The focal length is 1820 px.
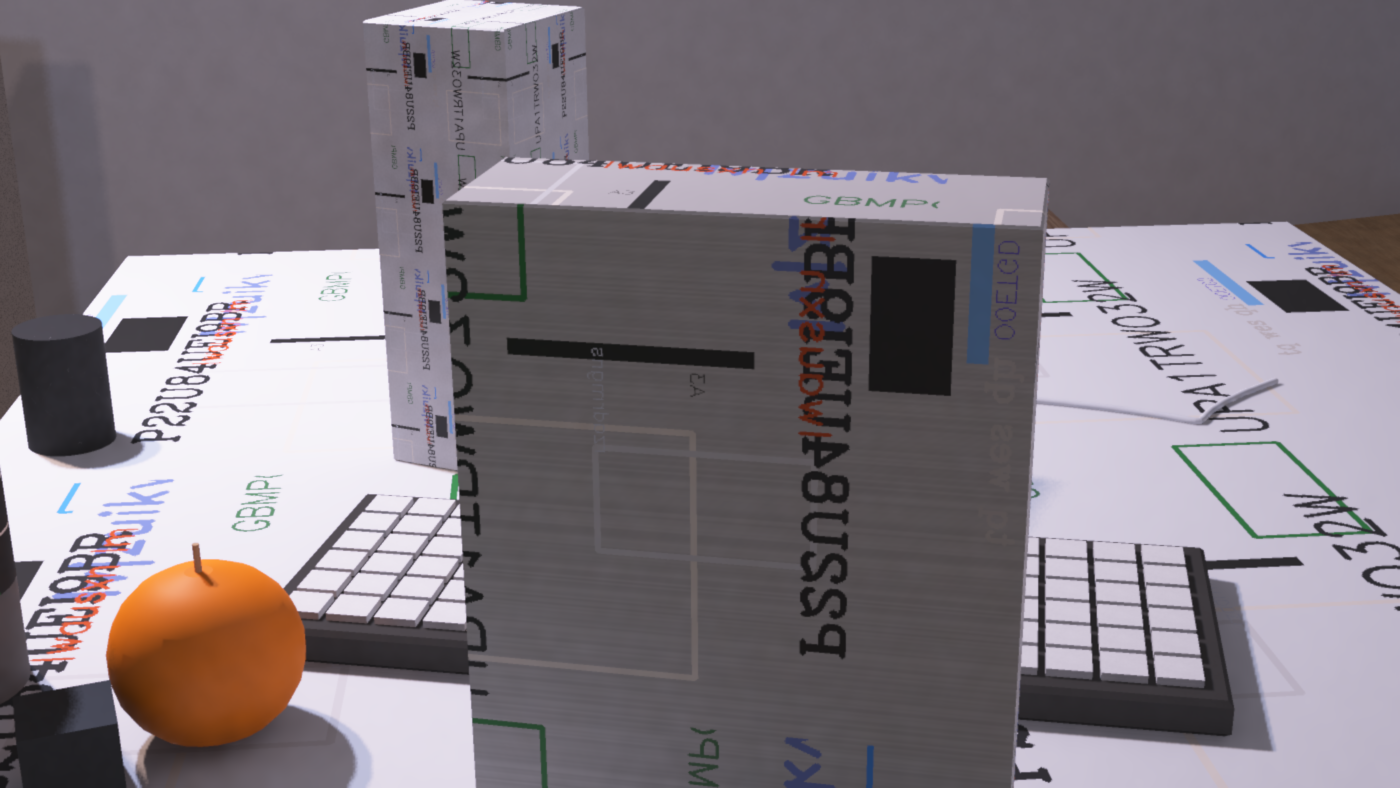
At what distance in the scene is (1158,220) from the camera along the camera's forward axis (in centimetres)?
466.1

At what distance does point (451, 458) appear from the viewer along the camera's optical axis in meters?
0.86

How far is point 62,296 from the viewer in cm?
382.5

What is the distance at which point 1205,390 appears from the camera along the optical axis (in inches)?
37.63

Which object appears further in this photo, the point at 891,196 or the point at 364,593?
the point at 364,593

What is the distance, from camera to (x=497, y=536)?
52.6 centimetres

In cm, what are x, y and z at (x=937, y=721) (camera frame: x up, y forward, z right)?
(-9.3, 51.7, 6.7)

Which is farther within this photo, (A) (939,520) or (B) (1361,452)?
(B) (1361,452)

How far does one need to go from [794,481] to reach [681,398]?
39mm

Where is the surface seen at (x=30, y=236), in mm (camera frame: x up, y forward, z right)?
(325, 3765, -1383)

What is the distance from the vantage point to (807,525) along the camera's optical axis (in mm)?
505

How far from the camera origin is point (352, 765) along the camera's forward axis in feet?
2.02

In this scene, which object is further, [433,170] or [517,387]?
[433,170]

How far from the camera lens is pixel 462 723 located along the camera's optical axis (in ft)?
2.10

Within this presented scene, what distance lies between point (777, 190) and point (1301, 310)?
674mm

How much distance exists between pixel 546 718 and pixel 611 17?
141.77 inches

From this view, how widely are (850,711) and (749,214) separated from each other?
148 mm
